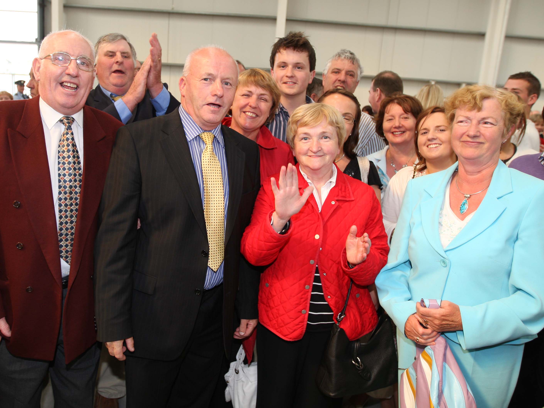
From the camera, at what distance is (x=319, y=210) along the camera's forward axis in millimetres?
2043

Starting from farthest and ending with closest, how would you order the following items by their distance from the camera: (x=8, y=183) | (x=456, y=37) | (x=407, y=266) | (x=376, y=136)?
(x=456, y=37) → (x=376, y=136) → (x=407, y=266) → (x=8, y=183)

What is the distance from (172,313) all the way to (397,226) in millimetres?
1148

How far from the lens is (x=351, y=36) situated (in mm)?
10416

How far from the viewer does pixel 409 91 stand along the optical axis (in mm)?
10820

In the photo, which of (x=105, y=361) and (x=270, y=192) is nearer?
(x=270, y=192)

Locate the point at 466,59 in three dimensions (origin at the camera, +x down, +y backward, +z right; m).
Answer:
(-3.71, -10.65, 5.01)

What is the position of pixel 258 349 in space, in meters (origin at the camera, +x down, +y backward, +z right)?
(0.76, -2.13, -0.07)

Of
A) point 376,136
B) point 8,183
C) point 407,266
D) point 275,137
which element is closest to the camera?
point 8,183

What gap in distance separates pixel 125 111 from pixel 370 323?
6.42ft

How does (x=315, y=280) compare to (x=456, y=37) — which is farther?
(x=456, y=37)

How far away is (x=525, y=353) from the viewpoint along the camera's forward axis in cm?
234

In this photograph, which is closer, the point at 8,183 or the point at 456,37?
the point at 8,183

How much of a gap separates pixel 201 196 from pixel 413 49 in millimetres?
10327

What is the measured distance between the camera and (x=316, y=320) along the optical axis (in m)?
2.02

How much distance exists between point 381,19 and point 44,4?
8355 mm

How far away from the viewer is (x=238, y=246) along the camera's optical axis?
2008mm

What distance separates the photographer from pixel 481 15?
10.4m

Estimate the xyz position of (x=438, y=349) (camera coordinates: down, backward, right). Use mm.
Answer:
(598, -1689, 682)

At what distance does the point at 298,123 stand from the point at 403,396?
1.35 meters

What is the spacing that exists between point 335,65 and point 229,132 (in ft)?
8.22

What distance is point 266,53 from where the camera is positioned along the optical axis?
10.3 m

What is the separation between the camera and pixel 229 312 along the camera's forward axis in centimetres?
198
